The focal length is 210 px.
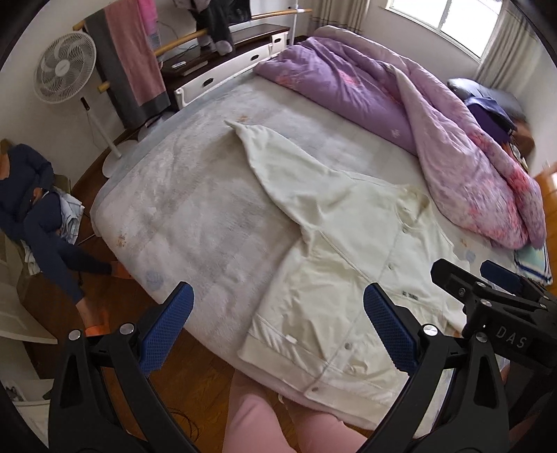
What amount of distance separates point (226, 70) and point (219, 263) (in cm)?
147.8

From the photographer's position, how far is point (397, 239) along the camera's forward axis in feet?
1.855

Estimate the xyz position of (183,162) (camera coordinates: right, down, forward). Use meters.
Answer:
(-0.288, -0.195, 0.578)

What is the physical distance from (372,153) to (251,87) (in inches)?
21.24

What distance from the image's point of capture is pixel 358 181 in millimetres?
618

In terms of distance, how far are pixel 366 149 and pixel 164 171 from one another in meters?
0.672

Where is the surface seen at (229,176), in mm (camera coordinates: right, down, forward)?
(-138, -139, 572)

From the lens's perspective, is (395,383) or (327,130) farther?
(327,130)

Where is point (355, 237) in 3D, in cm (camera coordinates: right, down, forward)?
(20.5, 2.8, 54.7)

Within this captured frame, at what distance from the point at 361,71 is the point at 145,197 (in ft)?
3.400

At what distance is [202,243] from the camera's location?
19.50 inches

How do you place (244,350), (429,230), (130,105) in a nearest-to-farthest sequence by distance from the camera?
(244,350)
(429,230)
(130,105)

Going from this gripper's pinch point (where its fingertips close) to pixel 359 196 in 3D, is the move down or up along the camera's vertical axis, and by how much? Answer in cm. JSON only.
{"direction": "up", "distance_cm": 12.6}

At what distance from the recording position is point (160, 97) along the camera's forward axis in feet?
3.224

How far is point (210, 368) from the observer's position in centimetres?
85.9

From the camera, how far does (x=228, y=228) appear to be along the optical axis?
20.39 inches

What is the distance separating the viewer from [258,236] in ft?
1.689

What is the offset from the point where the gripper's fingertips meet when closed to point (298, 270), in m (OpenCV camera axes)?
(0.045, 0.063, 0.346)

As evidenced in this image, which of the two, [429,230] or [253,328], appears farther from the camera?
[429,230]

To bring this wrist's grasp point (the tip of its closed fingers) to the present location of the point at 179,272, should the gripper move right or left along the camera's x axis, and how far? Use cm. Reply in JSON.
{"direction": "left", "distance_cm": 23.6}

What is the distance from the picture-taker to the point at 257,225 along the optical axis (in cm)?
52.6

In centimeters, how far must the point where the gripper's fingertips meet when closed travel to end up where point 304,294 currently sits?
35.0

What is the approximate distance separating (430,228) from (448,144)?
0.335m

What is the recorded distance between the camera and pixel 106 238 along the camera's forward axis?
1.561ft

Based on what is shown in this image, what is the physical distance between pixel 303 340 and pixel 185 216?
416 mm

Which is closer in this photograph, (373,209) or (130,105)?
(373,209)

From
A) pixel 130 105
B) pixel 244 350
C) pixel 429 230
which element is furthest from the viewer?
pixel 130 105
